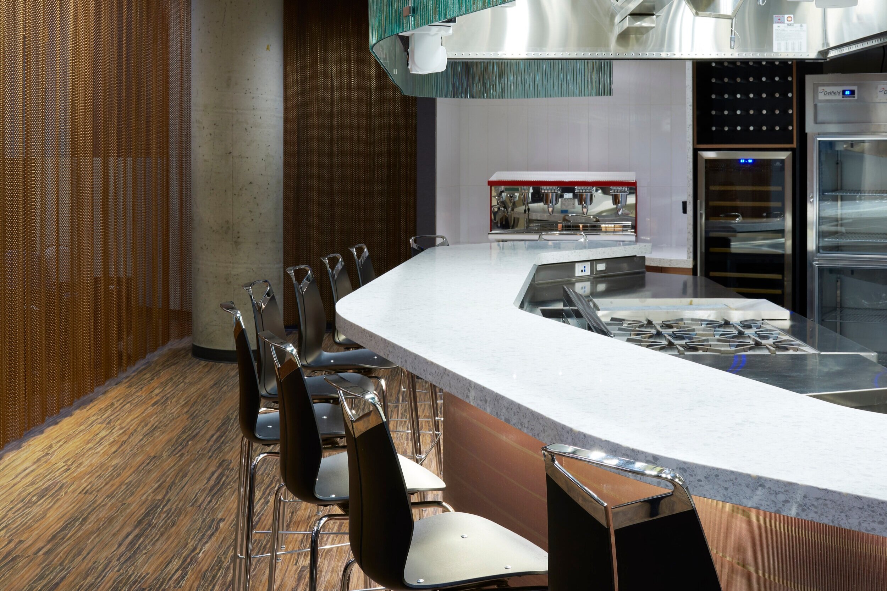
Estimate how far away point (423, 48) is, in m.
2.777
